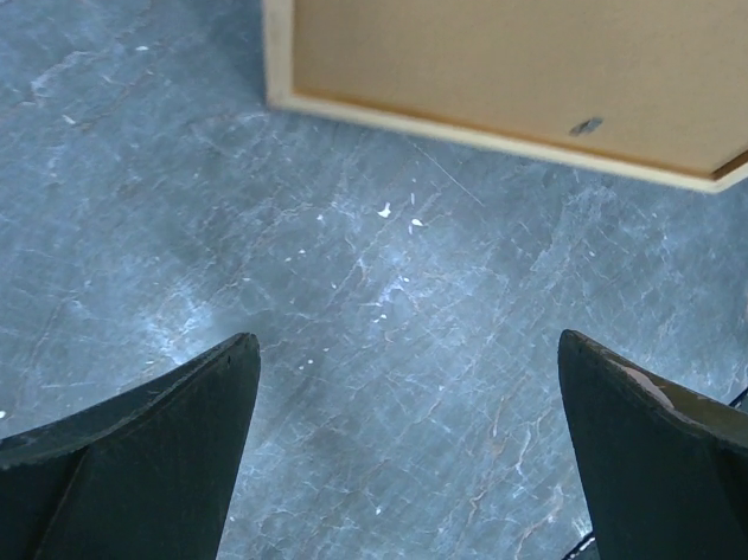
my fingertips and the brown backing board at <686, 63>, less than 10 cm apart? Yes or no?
no
